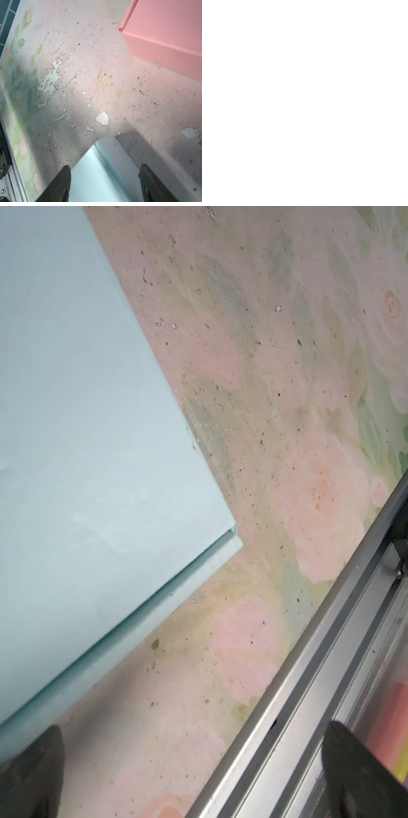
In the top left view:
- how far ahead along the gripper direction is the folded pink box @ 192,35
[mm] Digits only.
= 34
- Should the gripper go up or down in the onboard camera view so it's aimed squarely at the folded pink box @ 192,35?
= up
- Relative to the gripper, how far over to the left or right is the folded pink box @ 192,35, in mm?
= right by 66
